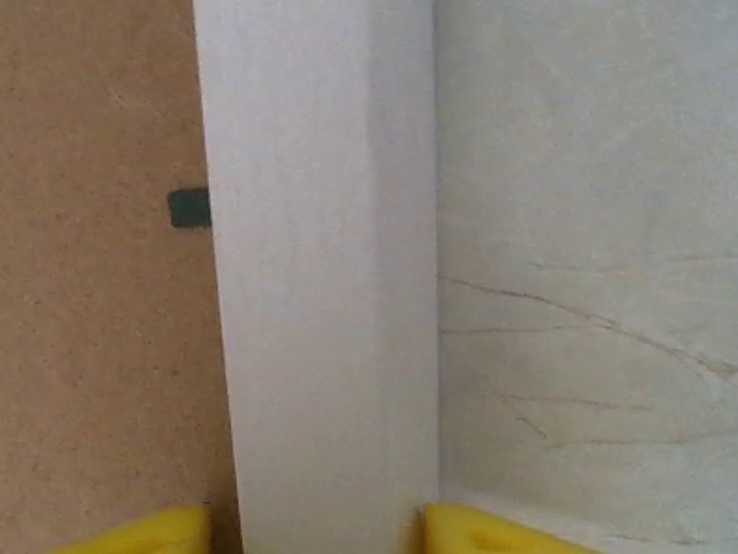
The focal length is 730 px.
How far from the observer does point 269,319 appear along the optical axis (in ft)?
0.260

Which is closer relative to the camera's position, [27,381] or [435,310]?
[435,310]

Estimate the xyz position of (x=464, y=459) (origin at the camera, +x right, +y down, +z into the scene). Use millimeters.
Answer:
(13, 25, 103)

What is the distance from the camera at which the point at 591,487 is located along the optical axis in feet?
0.323

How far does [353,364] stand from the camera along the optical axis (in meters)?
0.079

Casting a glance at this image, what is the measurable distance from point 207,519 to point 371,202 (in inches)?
1.70

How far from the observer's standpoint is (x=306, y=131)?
2.91 inches

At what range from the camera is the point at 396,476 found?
0.085 m

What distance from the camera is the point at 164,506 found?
0.118 metres

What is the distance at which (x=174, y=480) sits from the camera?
117mm

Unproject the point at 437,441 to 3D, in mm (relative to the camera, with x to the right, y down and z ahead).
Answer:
(9, 22, 100)

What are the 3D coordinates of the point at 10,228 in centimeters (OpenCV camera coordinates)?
(-5.8, -0.8, 11.3)

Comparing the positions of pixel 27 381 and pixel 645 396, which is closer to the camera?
pixel 645 396

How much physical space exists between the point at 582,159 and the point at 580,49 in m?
0.012

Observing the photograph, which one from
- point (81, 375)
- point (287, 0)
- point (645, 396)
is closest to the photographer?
point (287, 0)

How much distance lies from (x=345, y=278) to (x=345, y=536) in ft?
0.099

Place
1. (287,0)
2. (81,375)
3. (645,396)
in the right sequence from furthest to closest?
(81,375) → (645,396) → (287,0)

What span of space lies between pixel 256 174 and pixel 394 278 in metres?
0.019

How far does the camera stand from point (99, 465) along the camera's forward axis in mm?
120

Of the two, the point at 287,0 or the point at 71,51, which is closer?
the point at 287,0

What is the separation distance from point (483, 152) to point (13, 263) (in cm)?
7.7

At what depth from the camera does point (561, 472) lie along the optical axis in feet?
0.325

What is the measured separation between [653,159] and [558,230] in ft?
0.043
